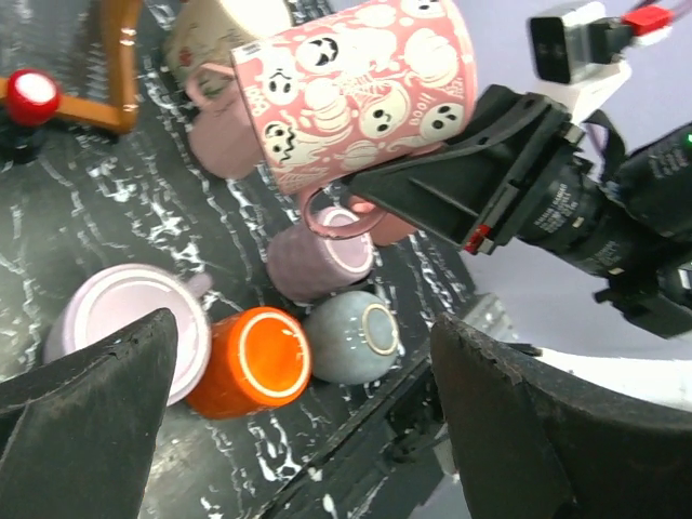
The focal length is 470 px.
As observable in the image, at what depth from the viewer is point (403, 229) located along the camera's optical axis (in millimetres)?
646

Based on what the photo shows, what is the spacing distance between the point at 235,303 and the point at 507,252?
532 mm

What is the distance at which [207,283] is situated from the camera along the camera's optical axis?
0.428 metres

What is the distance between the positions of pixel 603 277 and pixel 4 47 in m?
0.526

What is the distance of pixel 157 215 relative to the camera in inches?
17.20

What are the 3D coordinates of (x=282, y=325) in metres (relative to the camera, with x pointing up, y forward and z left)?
(-0.056, 0.393, 0.054)

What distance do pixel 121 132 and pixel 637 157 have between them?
41.1cm

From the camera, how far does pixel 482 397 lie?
0.106 meters

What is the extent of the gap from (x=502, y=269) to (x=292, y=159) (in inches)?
26.45

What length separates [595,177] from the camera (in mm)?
338

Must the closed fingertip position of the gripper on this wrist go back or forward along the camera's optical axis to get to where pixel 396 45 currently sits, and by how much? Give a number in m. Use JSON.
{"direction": "forward", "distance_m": 0.084}

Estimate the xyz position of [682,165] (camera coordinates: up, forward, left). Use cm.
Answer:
(5.3, 27.9, -19.1)

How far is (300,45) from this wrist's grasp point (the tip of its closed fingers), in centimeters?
15.0

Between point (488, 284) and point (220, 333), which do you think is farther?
point (488, 284)

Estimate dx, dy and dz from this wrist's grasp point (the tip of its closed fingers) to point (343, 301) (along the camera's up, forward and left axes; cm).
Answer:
(-2.3, 32.9, -1.1)

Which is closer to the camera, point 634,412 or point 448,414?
point 634,412

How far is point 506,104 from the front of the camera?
0.301 meters

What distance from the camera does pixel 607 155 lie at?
12.80 inches

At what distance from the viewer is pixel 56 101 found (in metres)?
0.328

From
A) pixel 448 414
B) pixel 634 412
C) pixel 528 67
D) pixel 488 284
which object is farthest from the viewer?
pixel 488 284

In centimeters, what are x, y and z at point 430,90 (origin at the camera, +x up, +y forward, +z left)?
(8.5, 24.0, -4.2)

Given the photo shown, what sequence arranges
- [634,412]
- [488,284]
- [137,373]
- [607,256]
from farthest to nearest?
[488,284], [607,256], [137,373], [634,412]

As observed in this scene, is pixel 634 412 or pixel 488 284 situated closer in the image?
pixel 634 412

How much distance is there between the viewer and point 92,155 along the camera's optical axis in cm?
41.0

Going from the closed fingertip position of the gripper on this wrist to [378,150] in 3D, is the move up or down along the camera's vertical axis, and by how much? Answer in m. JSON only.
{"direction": "up", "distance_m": 0.078}

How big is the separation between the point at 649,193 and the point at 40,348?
16.70 inches

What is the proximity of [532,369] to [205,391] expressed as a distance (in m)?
0.331
